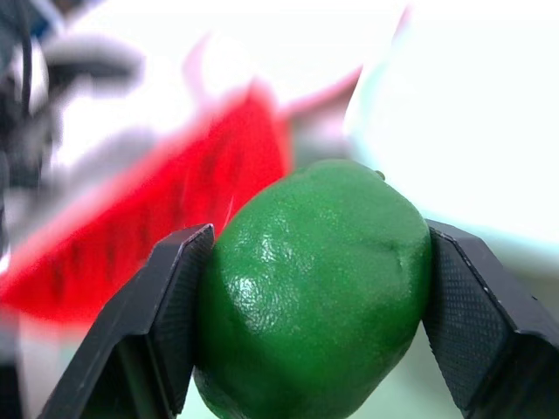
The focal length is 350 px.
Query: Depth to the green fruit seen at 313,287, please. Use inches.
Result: 2.6 in
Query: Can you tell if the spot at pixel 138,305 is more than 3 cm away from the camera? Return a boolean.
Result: true
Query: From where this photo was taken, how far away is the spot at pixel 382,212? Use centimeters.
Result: 7.9 cm
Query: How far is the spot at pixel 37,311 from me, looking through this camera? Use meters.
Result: 0.146 m
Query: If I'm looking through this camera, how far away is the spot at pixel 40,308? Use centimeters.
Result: 14.7 cm
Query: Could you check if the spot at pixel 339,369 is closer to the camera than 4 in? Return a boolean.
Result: true
